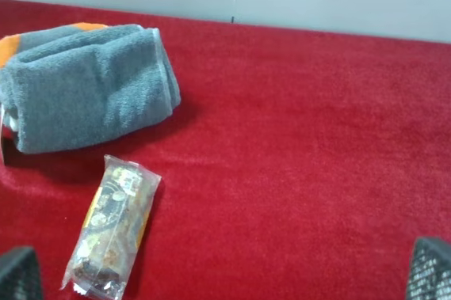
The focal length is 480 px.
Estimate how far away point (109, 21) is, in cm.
64.7
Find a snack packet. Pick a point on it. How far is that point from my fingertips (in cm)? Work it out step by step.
Where the fingertips would meet: pixel (224, 279), depth ~ 12.0 cm
Snack packet: pixel (113, 229), depth ~ 40.3 cm
Forward = object depth - fingertip depth = 40.3 - 12.0 = 28.3 cm
Right of the fingertips ~ -8.3 cm
Down from the fingertips ~ 3.0 cm
Total distance = sqrt(forward**2 + right**2 + down**2) = sqrt(28.3**2 + (-8.3)**2 + 3.0**2) = 29.6 cm
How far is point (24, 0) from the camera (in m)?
0.672
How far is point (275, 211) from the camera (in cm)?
46.0
